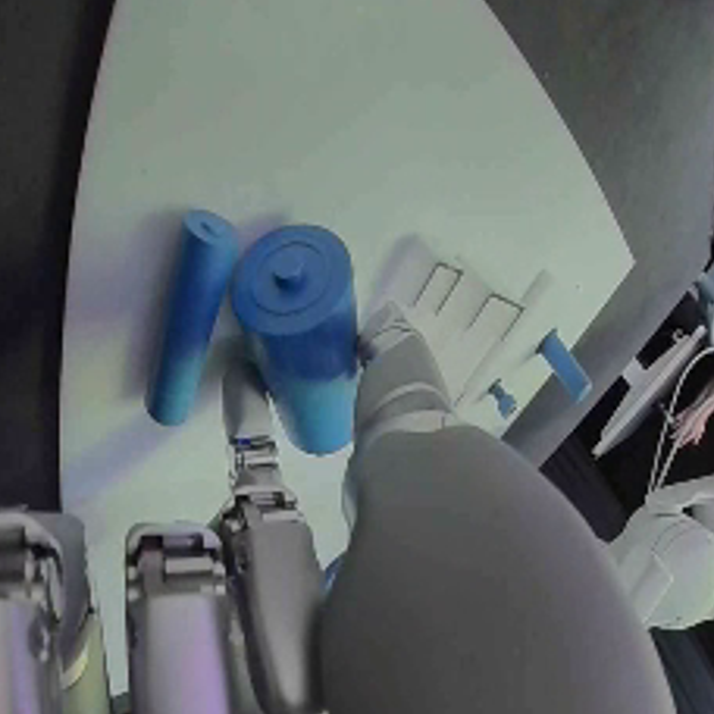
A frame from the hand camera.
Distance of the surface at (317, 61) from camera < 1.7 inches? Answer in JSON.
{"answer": false}

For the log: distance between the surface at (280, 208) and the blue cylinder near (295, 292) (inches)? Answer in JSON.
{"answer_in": 0.9}

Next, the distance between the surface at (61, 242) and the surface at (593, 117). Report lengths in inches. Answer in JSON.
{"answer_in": 8.4}

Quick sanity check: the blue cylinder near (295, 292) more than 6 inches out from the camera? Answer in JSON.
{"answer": false}

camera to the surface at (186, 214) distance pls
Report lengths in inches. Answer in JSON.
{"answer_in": 3.9}

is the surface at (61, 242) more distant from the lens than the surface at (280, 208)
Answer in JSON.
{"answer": false}

